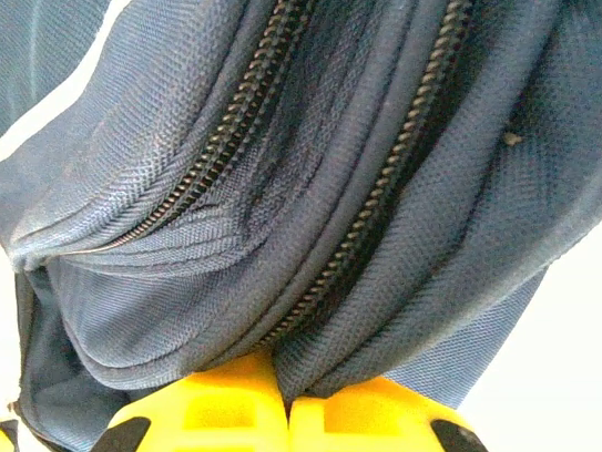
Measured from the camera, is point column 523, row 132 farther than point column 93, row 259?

no

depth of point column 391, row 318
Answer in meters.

0.071 m

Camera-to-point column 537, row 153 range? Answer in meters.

0.067 m

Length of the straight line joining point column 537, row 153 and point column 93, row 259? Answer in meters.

0.091 m

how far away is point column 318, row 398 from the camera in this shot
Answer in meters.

0.071 m

